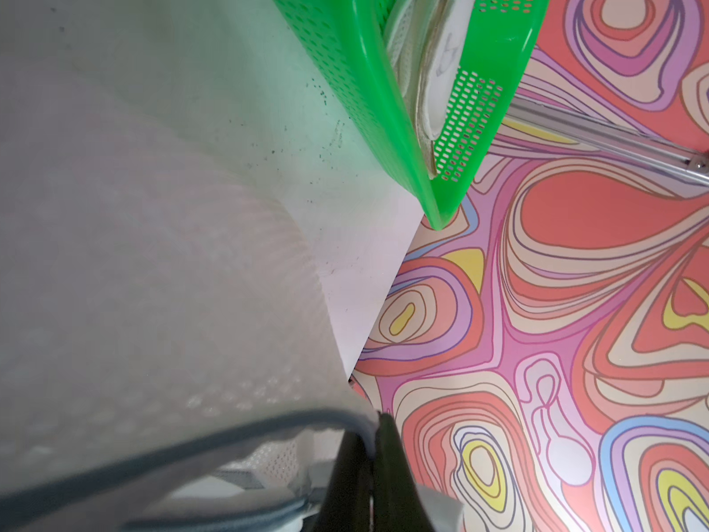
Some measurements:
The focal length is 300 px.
What's the camera depth reading for the spot at pixel column 414, row 327?
[A] 19.8 inches
[B] 42.3 inches
[C] 29.0 inches
[D] 61.9 inches
=> [C] 29.0 inches
Check which of the spot at pixel column 224, row 118 and the spot at pixel column 614, row 420 is farther from the camera.
[A] the spot at pixel column 614, row 420
[B] the spot at pixel column 224, row 118
=> [A] the spot at pixel column 614, row 420
i need the depth for the spot at pixel column 624, row 249
[A] 10.2 inches
[B] 47.1 inches
[C] 21.9 inches
=> [C] 21.9 inches
Length of the straight line joining the spot at pixel column 614, row 420 and the spot at pixel column 531, row 43?
[A] 25.7 inches
[B] 18.2 inches
=> [A] 25.7 inches
Would you say the spot at pixel column 487, row 492 lies more than 10 inches from where the camera is?
[A] Yes
[B] No
=> [A] Yes
how far away is the spot at pixel column 624, row 249 from the spot at pixel column 414, row 327
[A] 11.4 inches
[B] 18.1 inches
=> [B] 18.1 inches
